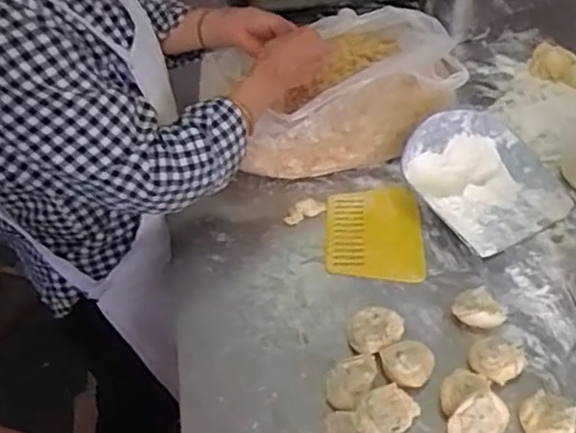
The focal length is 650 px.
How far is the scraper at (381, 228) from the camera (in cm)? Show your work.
Edges: (324, 234), (422, 234)
True span: about 12.2 cm
Span in pixels = 422 - 324 = 98 px
Depth = focal length * true span / span in pixels = 650 * 12.2 / 98 = 80.9 cm
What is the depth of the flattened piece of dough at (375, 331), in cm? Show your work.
Edges: (346, 330), (405, 330)
True span: about 6.1 cm
Span in pixels = 405 - 346 = 59 px
Depth = focal length * true span / span in pixels = 650 * 6.1 / 59 = 67.2 cm
